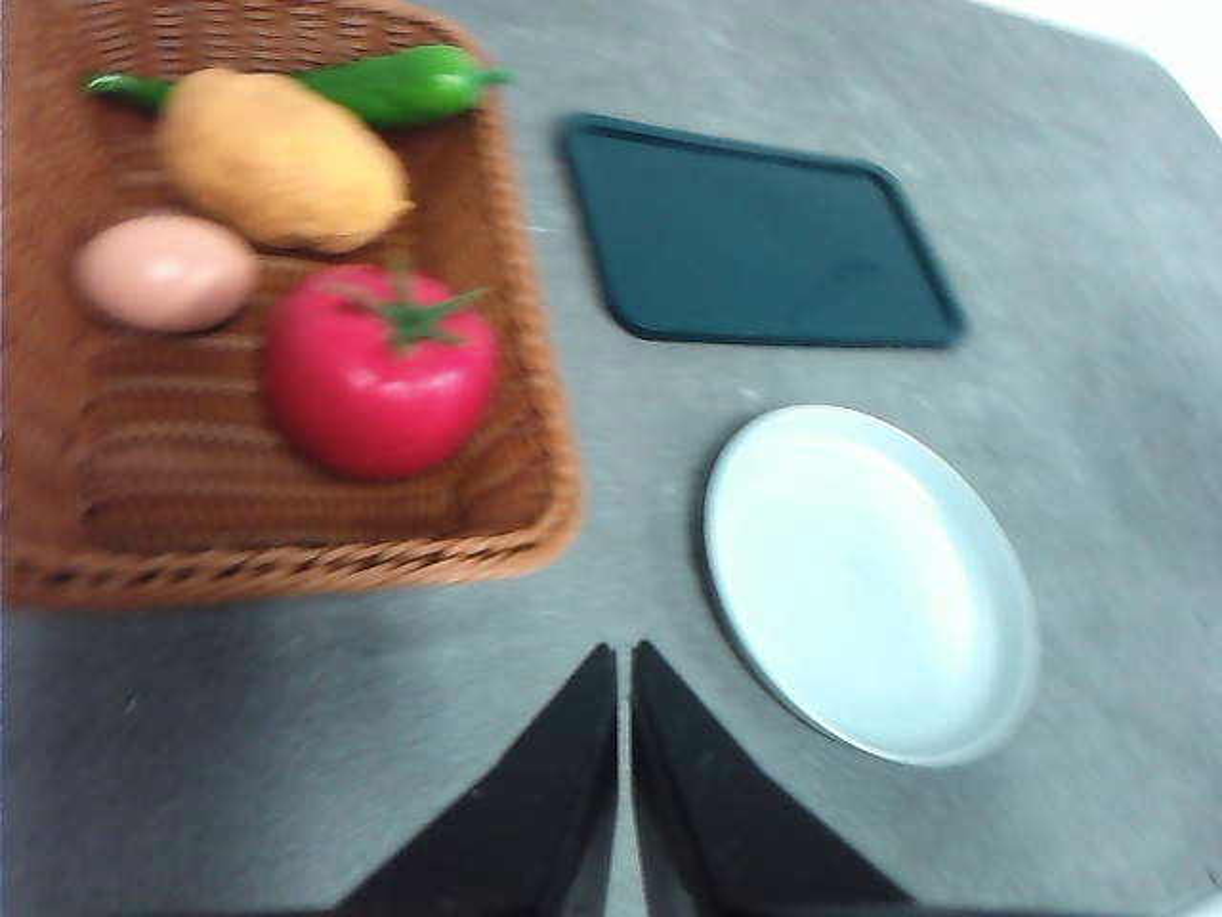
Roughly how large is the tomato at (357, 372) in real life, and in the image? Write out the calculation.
True span ≈ 8.1 cm
Endpoints: (264, 372), (495, 372)
Apparent span = 495 - 264 = 231 px
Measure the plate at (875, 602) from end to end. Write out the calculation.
True span ≈ 19.1 cm
Endpoints: (727, 445), (1012, 730)
Apparent span = sqrt((1012 - 727)^2 + (730 - 445)^2) = 403 px
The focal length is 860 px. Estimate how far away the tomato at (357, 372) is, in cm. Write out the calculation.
Distance = focal length * true span / apparent span = 860 * 8.1 / 231 = 30.2 cm
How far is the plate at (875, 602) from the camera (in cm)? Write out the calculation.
Distance = focal length * true span / apparent span = 860 * 19.1 / 403 = 40.8 cm
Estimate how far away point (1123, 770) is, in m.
0.451
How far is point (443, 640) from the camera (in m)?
0.339
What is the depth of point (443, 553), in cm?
28.9
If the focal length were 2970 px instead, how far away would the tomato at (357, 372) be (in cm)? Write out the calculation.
Distance = focal length * true span / apparent span = 2970 * 8.1 / 231 = 104.1 cm
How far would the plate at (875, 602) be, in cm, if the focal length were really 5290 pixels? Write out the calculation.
Distance = focal length * true span / apparent span = 5290 * 19.1 / 403 = 250.7 cm
